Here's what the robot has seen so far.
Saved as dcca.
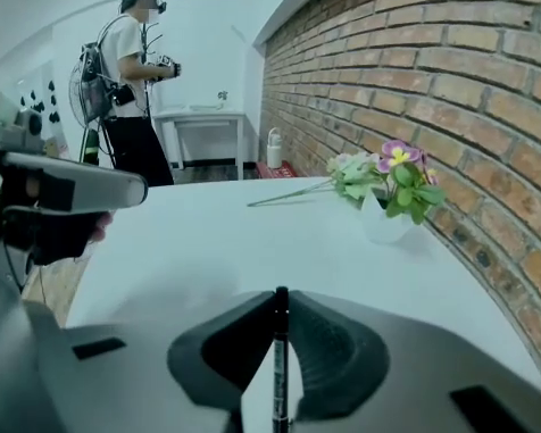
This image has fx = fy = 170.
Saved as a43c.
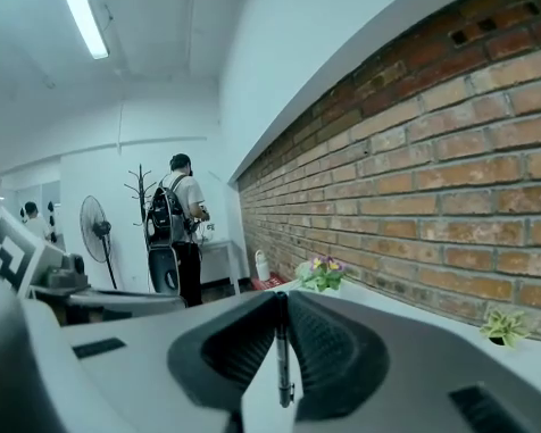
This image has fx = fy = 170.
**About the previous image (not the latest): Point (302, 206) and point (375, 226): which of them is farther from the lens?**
Point (302, 206).

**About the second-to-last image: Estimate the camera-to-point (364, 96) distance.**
~0.392 m.

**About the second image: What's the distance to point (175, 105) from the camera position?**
~2.042 m.

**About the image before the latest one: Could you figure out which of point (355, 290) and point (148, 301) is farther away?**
Point (355, 290).

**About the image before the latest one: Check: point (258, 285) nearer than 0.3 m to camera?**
Yep.

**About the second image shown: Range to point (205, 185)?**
~2.239 m.

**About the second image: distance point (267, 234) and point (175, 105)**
~2.318 m.

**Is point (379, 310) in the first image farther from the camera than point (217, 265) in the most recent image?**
Nope.

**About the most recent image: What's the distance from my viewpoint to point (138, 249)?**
~1.904 m.

